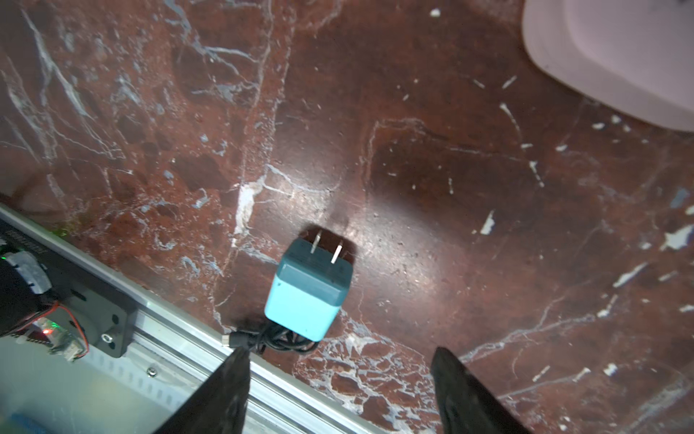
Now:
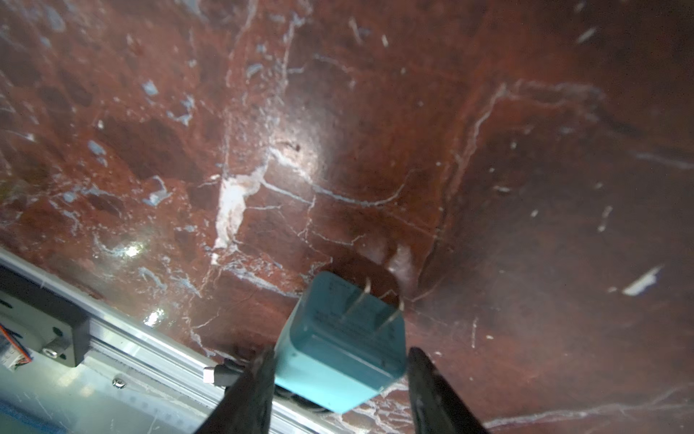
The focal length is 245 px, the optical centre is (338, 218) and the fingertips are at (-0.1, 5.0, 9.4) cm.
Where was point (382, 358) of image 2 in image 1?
[332, 279]
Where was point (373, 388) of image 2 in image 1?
[330, 304]
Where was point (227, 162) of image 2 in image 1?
[243, 175]
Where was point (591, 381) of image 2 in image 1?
[493, 310]
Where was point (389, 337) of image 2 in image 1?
[339, 271]
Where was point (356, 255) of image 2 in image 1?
[321, 227]
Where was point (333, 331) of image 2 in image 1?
[301, 263]
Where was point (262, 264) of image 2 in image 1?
[264, 243]
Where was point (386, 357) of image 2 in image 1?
[334, 278]
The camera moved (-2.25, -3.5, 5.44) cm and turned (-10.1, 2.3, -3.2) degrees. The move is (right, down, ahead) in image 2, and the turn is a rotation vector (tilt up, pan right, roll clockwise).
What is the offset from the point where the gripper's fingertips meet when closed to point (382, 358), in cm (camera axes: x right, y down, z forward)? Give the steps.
Match in image 1: (332, 279)
Lens distortion: small
Without the rotation = (332, 279) rotated by (10.1, -2.3, 3.2) degrees = (320, 234)
Shift in y = 234 - 358 = -124 px
Pixels from centre = 234 - 218 = 16 px
Depth = (focal length * move down - pixels from centre * move ahead) / shift = (245 * (-3.5) - 16 * 5.44) / (-124) = (-857.5 - 87.04) / (-124) = -944.54 / (-124) = 7.6 cm
Right of the camera: about 1.4 cm
Down from the camera: about 4.1 cm
Offset = (right, down, depth) - fingertips = (1.4, 4.1, 7.6) - (-0.1, 5.0, 9.4) = (1.5, -0.9, -1.8) cm
Is that point where the fingertips would close? maybe
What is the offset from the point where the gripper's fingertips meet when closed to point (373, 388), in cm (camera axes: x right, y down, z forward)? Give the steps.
Match in image 1: (330, 304)
Lens distortion: small
Without the rotation = (330, 304) rotated by (10.1, -2.3, 3.2) degrees = (317, 257)
Shift in y = 257 - 388 = -131 px
Pixels from centre = 257 - 218 = 39 px
Depth = (focal length * move down - pixels from centre * move ahead) / shift = (245 * (-3.5) - 39 * 5.44) / (-131) = (-857.5 - 212.16) / (-131) = -1069.66 / (-131) = 8.2 cm
Right of the camera: about 1.2 cm
Down from the camera: about 5.3 cm
Offset = (right, down, depth) - fingertips = (1.2, 5.3, 8.2) - (-0.1, 5.0, 9.4) = (1.3, 0.3, -1.2) cm
Is that point where the fingertips would close? yes
